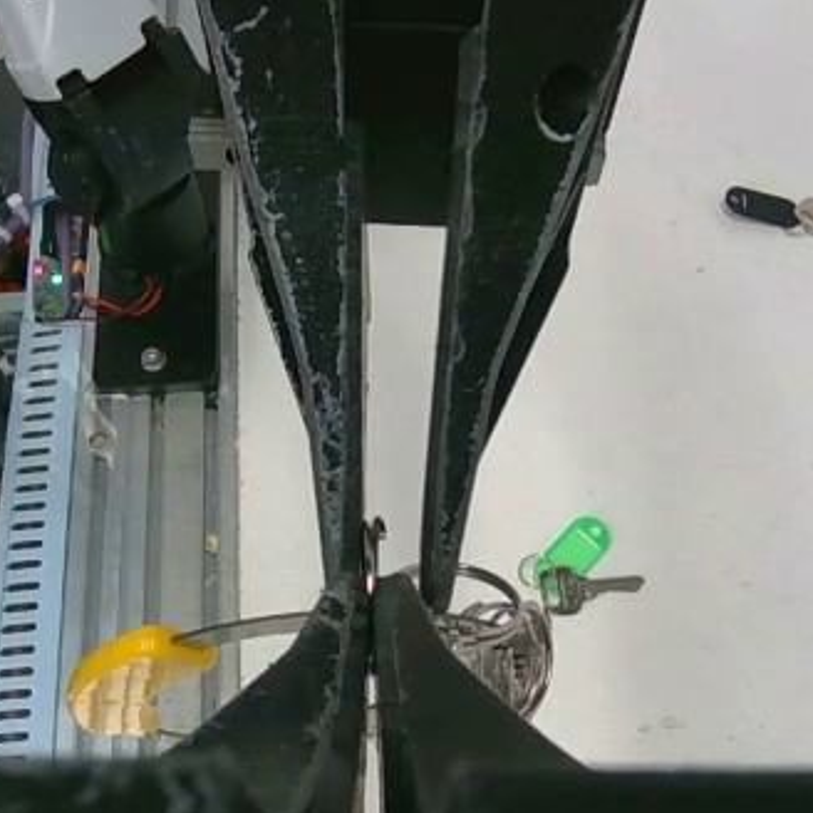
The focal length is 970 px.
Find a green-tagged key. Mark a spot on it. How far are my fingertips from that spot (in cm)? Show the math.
Where the fingertips would meet: pixel (373, 592), depth ≈ 14.9 cm
Green-tagged key: pixel (581, 546), depth ≈ 48.8 cm
Ahead = object depth − fingertip depth = 48.8 − 14.9 = 33.9 cm
Right of the fingertips ≈ 10.2 cm
Down from the fingertips ≈ 1.7 cm
Distance = √(ahead² + right² + down²) = √(33.9² + 10.2² + 1.7²) = 35.4 cm
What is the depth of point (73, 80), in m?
0.429
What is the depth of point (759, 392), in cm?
52.7
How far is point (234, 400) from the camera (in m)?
0.533
